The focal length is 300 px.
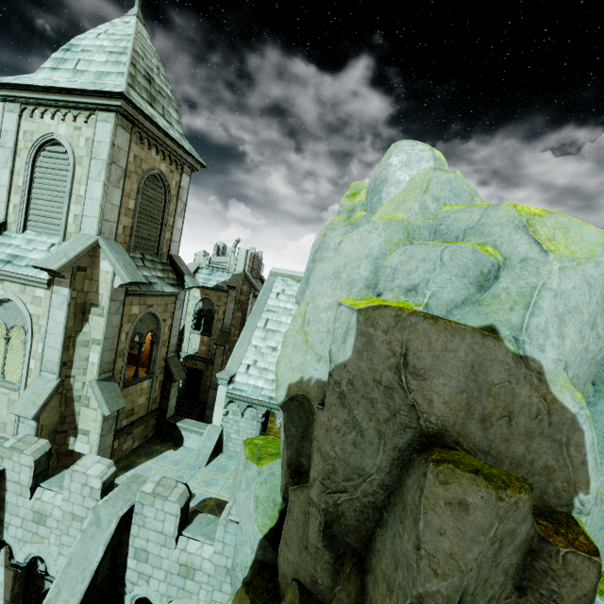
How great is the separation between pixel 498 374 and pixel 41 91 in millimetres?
16175

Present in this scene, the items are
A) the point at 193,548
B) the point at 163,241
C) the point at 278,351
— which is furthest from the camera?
the point at 278,351

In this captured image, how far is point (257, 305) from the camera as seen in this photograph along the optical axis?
59.4 feet

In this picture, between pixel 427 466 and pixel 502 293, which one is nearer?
pixel 427 466

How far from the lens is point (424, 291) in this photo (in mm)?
4523

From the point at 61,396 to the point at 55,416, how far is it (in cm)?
68

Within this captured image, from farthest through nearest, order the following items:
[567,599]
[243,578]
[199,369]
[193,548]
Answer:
[199,369] → [193,548] → [243,578] → [567,599]

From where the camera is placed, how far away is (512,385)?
3863mm

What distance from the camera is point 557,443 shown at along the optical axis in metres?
3.77

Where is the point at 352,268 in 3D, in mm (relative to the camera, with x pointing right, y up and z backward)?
(1028, 682, -6148)

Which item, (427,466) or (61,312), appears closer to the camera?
(427,466)

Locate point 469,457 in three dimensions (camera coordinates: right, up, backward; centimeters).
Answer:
(190, -177, -343)

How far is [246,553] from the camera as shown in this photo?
729cm

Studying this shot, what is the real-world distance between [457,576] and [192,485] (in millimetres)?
11867

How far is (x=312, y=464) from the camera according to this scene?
17.1ft

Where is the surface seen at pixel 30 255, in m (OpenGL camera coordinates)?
(-9.60, 1.65, -10.69)

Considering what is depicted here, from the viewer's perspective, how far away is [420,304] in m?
4.45

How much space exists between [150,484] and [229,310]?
1687cm

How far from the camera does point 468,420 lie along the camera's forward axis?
3.81 m

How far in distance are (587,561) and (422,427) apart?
2017 mm

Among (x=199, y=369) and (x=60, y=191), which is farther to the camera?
(x=199, y=369)

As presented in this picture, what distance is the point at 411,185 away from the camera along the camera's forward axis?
6.64 m

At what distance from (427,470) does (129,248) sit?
12.8m
